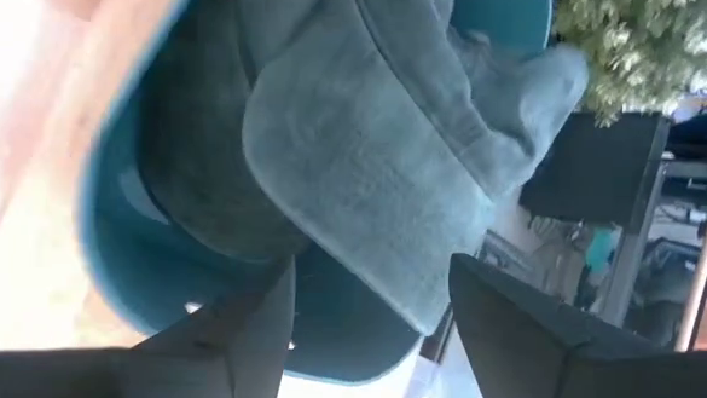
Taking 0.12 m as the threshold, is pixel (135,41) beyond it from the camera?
yes
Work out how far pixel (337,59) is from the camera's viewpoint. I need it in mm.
Pixel (337,59) sits about 151 mm away.
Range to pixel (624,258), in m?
I'd estimate 2.119 m.
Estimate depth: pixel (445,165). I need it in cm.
Looks like 16.4 cm.
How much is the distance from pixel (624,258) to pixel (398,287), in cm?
Looks like 244.8 cm.
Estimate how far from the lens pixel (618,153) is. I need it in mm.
Around 1857 mm.
